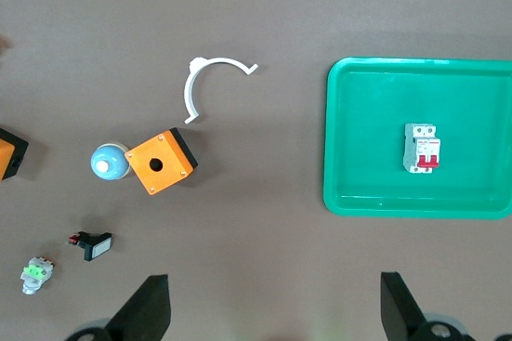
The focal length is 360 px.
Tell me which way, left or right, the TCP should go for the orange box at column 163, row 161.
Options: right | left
left
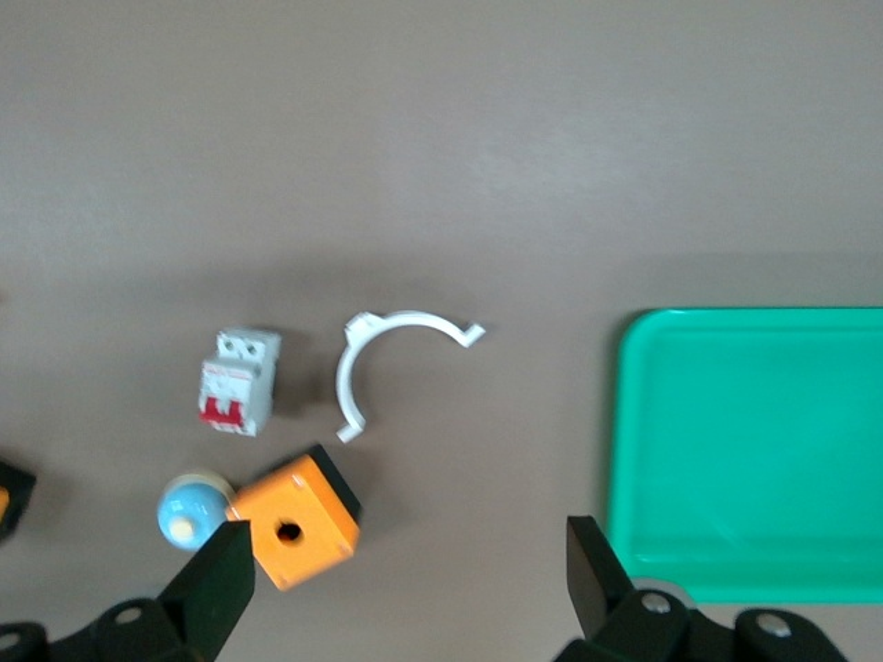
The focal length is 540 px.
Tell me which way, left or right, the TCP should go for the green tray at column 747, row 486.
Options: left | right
right
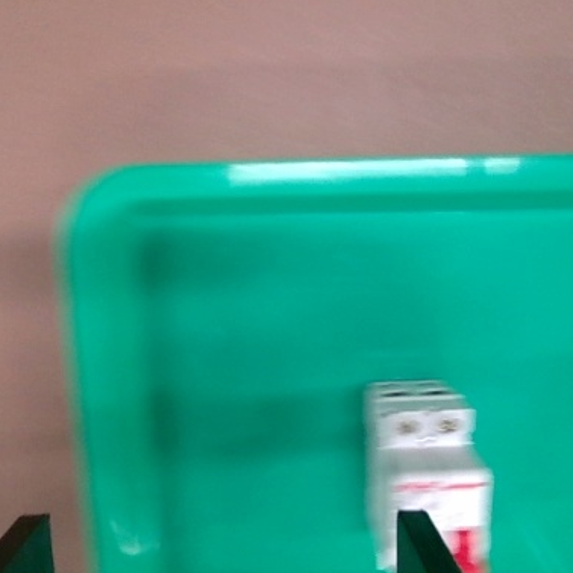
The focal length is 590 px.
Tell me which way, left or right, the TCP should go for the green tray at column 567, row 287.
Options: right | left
right
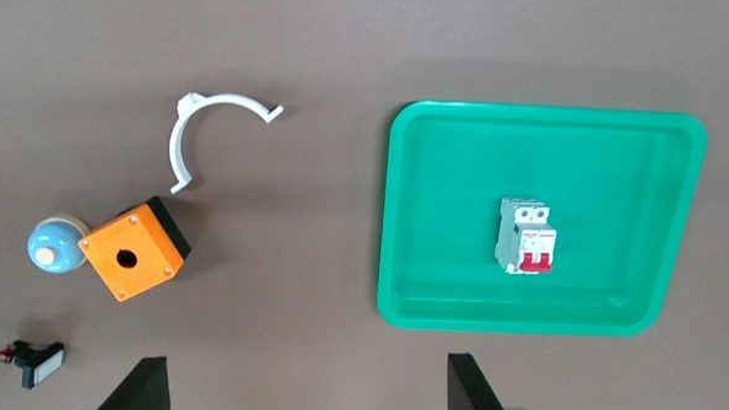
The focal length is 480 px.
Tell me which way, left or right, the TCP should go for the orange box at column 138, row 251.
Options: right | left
left
